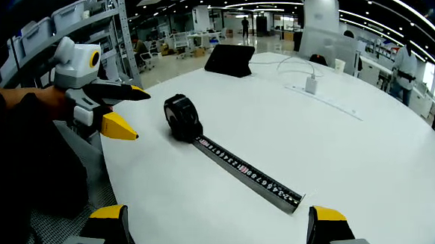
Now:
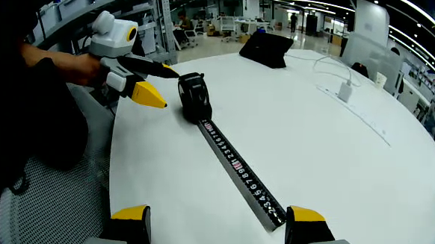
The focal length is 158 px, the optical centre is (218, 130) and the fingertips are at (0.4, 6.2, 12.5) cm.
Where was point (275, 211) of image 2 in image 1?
[289, 196]
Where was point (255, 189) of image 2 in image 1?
[266, 184]
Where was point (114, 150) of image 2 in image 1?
[116, 186]
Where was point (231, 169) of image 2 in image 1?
[240, 173]
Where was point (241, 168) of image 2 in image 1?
[248, 170]
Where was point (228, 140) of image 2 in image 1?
[227, 150]
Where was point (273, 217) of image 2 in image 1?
[289, 201]
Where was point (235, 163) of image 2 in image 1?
[241, 168]
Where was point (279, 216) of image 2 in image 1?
[294, 198]
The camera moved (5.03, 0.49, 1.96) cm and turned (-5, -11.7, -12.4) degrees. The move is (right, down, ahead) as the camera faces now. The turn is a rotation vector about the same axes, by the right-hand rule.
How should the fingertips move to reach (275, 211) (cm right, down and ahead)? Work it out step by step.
In image 1: (289, 196)
Lens distortion: significant, but it mostly cancels in the depth
Corrected for the turn = (289, 196) rotated by (5, 11.7, 12.4) degrees = (312, 205)
Disparity in x = 312 - 275 = 37 px
Pixels from centre = 312 - 218 = 94 px
Depth = (focal length × move right - pixels from centre × move ahead) / disparity = (158 × 5.03 - 94 × 1.96) / 37 = (794.74 - 184.24) / 37 = 610.5 / 37 = 16.5 cm
Right of the camera ≈ 6.8 cm
Down from the camera ≈ 9.9 cm
From the fingertips = (right, down, depth) - fingertips = (6.8, 9.9, 16.5) - (0.4, 6.2, 12.5) = (6.4, 3.7, 4.0) cm
If I closed now, would that point be between the fingertips? no
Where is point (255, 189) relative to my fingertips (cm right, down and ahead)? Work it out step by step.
In image 1: (266, 184)
Lens distortion: small
Corrected for the turn = (266, 184) rotated by (5, 11.7, 12.4) degrees = (289, 186)
Disparity in x = 289 - 255 = 34 px
Pixels from centre = 289 - 218 = 71 px
Depth = (focal length × move right - pixels from centre × move ahead) / disparity = (158 × 5.03 - 71 × 1.96) / 34 = (794.74 - 139.16) / 34 = 655.58 / 34 = 19.3 cm
Right of the camera ≈ 4.8 cm
Down from the camera ≈ 7.7 cm
From the fingertips = (right, down, depth) - fingertips = (4.8, 7.7, 19.3) - (0.4, 6.2, 12.5) = (4.4, 1.5, 6.8) cm
If I closed now, would that point be between the fingertips? no
